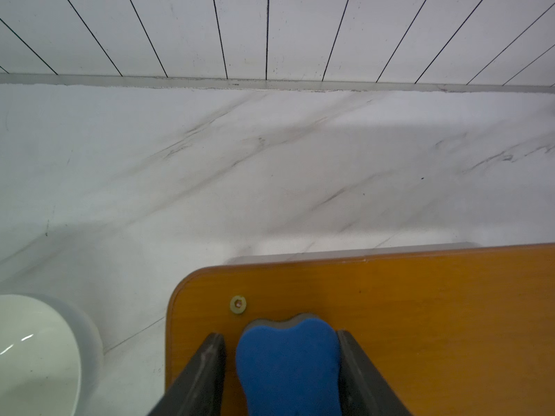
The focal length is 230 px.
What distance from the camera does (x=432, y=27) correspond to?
0.840ft

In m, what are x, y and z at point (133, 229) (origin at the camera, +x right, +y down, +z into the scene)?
(-0.149, 0.021, 0.239)

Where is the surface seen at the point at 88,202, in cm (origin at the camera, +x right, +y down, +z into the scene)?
(-19.8, -0.6, 24.1)

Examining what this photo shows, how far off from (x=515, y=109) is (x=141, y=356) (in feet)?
1.67

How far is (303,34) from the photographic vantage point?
0.25m

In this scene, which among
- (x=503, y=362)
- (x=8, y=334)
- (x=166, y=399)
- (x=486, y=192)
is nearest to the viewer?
(x=166, y=399)

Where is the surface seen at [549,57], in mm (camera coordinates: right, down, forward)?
(342, -179, 301)

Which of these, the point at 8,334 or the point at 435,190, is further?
the point at 435,190

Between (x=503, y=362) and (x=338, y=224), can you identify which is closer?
(x=503, y=362)

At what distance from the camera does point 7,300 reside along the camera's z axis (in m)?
0.17

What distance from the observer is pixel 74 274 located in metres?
0.23

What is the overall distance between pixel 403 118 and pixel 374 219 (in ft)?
0.42

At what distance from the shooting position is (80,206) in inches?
9.41

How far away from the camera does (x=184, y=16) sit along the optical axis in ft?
0.74

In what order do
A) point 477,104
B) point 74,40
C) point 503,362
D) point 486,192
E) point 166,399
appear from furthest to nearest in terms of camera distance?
point 477,104, point 486,192, point 74,40, point 503,362, point 166,399

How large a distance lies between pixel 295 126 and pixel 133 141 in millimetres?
186

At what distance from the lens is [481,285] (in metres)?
0.11

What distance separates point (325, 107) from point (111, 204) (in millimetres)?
264

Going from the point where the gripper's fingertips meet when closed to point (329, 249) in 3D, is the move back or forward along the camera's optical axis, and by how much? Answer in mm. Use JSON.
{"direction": "forward", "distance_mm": 155}

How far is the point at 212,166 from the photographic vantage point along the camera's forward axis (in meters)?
0.26

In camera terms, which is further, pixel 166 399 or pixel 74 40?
pixel 74 40

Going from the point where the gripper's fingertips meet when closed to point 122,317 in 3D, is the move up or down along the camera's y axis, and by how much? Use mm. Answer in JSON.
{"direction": "down", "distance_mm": 47}

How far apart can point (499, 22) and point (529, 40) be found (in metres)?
0.06

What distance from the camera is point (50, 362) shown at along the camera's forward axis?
20.7 centimetres

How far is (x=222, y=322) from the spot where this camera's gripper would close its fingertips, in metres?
0.02

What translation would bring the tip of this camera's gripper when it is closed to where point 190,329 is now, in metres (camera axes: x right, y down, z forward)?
(-0.035, -0.003, 0.002)

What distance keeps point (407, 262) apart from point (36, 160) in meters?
0.35
